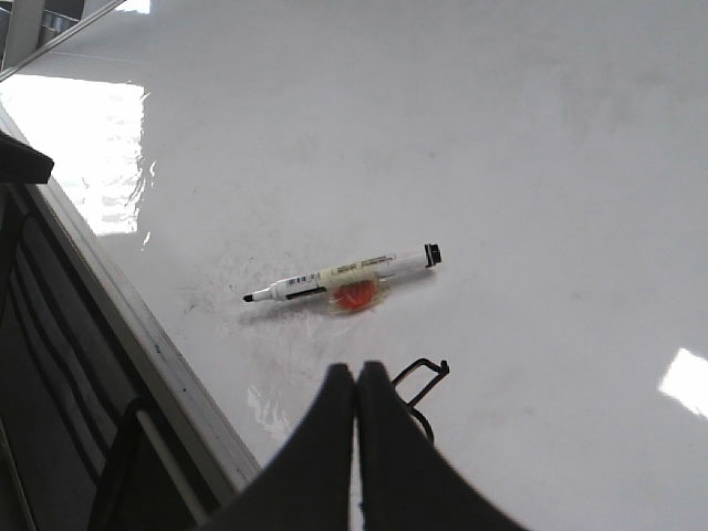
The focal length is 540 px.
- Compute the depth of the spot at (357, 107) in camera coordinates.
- 49.9 cm.
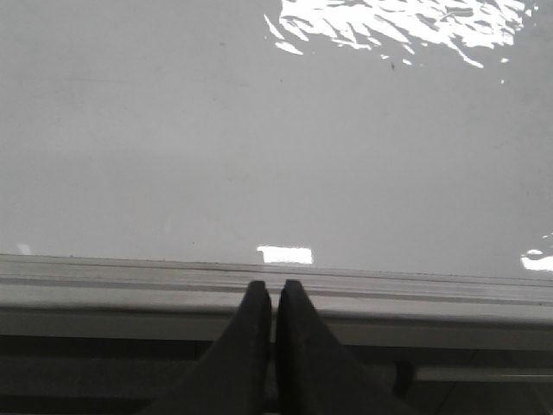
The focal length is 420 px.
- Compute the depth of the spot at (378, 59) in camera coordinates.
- 19.3 cm.
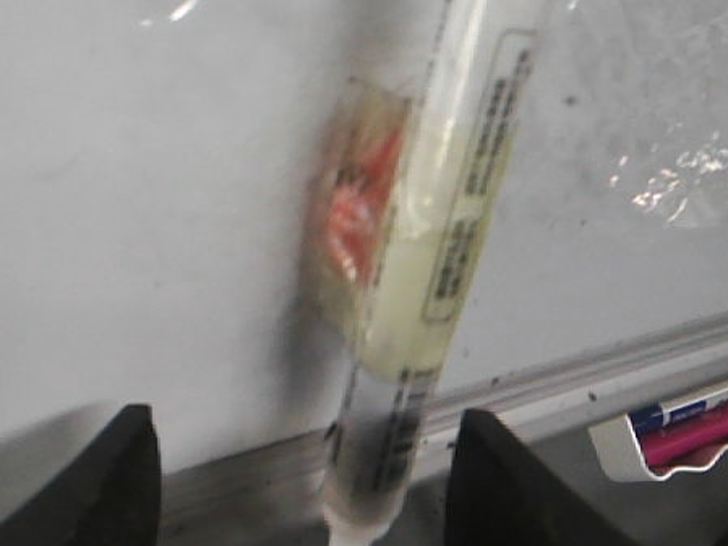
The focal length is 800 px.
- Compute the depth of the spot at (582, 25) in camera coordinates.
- 15.6 cm.
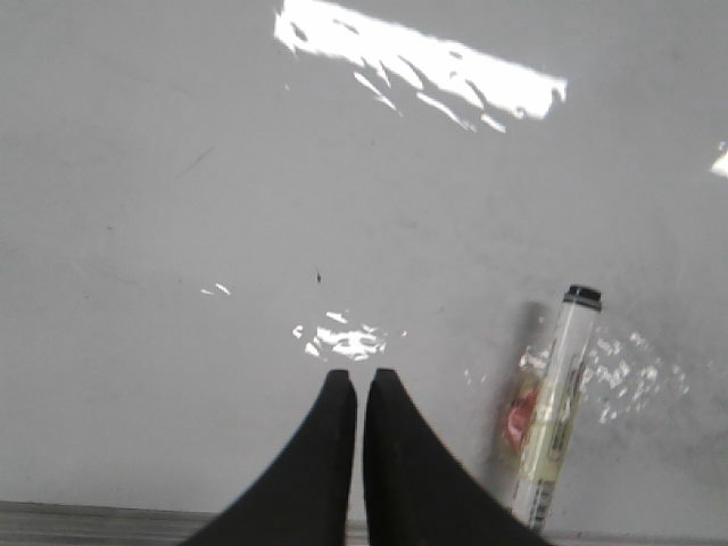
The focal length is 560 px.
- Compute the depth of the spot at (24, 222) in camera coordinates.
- 19.2 cm.
